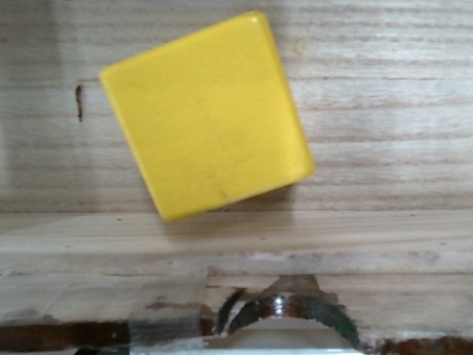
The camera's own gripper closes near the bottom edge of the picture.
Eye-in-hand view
> Up or down from the gripper's aim in the wrist cam: how far to the block at (205, 111)? A rough figure will do.
0.09 metres up
> distance left right from fingers to the block at (205, 111)? A rough figure will do.
0.01 metres to the left
